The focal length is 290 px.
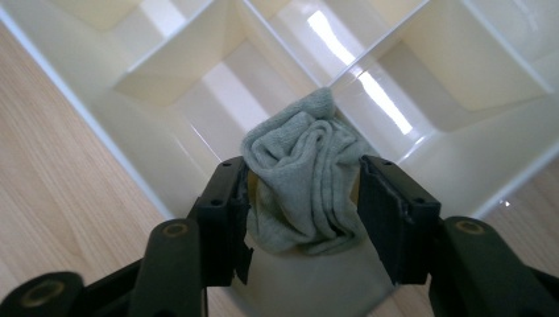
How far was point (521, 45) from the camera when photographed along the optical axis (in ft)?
0.491

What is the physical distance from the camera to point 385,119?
15.4cm

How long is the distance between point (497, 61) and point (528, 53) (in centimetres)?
5.7

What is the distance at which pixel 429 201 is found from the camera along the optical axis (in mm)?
67

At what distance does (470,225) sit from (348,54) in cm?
11.6

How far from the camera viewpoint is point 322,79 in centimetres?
15.7

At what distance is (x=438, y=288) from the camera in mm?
64

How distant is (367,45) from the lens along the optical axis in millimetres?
155

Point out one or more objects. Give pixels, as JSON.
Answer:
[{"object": "crumpled grey-green sock", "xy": [303, 181]}]

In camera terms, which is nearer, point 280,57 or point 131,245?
point 280,57

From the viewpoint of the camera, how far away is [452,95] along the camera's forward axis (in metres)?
0.152

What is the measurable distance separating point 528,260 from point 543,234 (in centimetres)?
1.6

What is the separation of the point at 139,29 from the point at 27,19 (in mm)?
73

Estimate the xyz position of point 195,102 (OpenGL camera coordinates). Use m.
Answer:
(-0.047, 0.031, -0.161)

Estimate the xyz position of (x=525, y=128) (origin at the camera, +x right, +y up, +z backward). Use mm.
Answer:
(86, 10, -99)

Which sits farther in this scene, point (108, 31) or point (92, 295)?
point (108, 31)

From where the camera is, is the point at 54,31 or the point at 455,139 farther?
the point at 455,139

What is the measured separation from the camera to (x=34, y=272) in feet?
0.548
